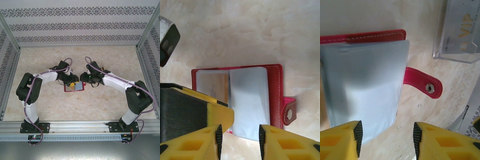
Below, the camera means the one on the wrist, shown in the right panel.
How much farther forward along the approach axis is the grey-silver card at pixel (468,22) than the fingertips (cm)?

10.6 cm

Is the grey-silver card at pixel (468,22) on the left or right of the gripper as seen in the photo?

Right

